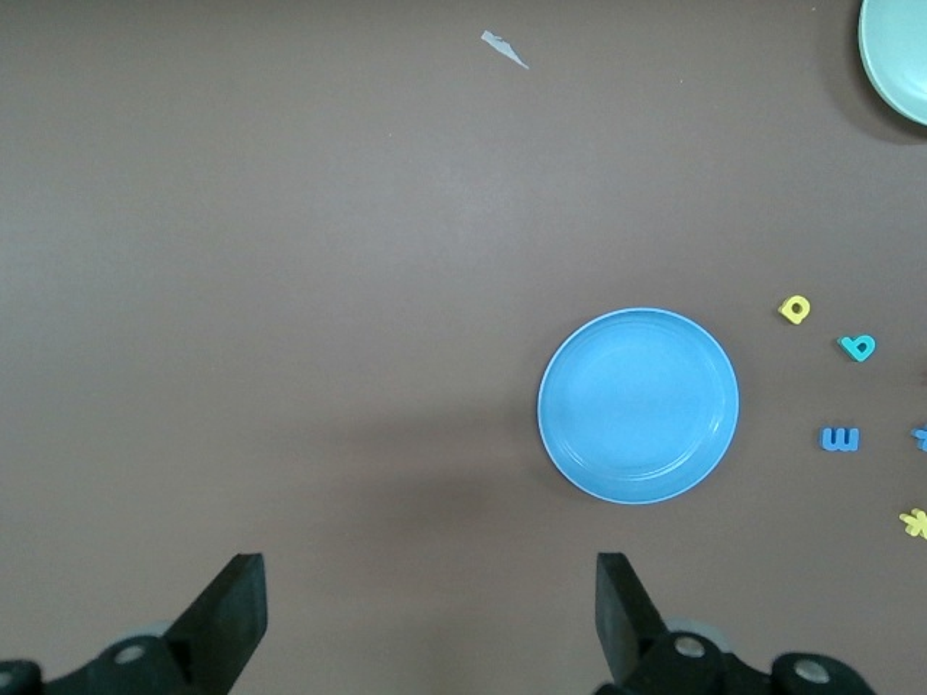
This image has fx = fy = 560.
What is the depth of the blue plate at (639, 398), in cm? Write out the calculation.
Physical size ≈ 19.7 cm
Opposite edges: (538, 406), (737, 406)
Size in the image = 737 - 538 = 199 px
Distance from the camera = focal length * physical size / size in the image = 560 * 19.7 / 199 = 55.4 cm
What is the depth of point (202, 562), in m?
0.596
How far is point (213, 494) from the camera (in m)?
0.588
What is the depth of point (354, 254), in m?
0.558
